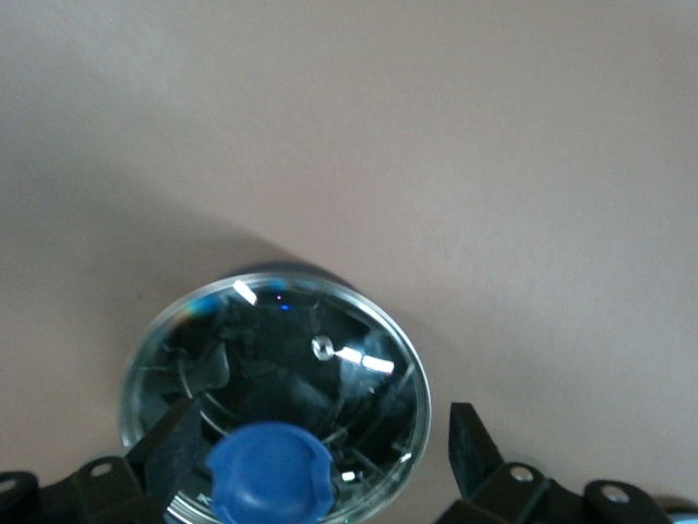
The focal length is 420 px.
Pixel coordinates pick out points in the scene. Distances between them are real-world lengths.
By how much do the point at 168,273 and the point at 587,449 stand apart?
370 millimetres

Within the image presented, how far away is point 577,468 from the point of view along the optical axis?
1.189 feet

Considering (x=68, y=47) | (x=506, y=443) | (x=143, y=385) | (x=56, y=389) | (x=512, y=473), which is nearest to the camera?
(x=512, y=473)

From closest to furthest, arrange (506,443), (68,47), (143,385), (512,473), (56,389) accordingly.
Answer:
(512,473) < (143,385) < (68,47) < (56,389) < (506,443)

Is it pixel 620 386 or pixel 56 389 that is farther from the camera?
pixel 620 386

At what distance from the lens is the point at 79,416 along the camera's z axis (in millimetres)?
308

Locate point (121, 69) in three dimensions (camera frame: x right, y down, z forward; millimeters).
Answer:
(-148, -127, 269)

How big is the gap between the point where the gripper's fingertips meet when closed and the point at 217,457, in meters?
0.059

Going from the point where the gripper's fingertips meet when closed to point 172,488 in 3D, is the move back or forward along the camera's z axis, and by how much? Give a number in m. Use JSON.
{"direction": "back", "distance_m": 0.037}

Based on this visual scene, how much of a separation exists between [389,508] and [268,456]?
8.17 inches

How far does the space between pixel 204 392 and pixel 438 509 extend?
0.762 feet

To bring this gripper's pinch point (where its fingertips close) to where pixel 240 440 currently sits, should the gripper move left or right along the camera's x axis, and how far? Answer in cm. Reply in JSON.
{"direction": "left", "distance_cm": 4.0}

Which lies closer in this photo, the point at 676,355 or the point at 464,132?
the point at 464,132

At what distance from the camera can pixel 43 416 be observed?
0.305 metres

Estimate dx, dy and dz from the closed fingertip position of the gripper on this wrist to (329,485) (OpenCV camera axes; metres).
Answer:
(0.000, 0.037, 0.027)

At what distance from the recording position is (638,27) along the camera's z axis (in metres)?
0.299

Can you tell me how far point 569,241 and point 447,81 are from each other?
15.2 cm

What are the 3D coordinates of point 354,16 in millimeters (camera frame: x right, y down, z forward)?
(2, -165, 278)

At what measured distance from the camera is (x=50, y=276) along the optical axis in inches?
11.31

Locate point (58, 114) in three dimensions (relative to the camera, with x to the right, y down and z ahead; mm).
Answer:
(-189, -98, 270)

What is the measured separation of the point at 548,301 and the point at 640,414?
0.139m

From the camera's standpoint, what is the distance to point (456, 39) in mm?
287

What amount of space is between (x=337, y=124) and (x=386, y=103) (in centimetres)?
3.7

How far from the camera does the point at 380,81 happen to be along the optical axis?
287mm

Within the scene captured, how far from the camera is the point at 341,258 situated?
306 mm

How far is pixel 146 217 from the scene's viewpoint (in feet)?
0.941

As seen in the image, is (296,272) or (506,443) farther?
(506,443)
